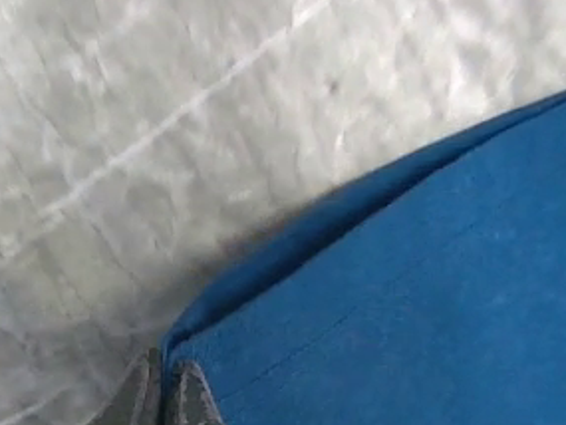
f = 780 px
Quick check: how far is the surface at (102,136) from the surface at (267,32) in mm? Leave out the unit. 46
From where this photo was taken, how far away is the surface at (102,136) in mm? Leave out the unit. 168
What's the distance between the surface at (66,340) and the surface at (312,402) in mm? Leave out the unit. 71
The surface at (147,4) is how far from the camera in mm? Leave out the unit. 168
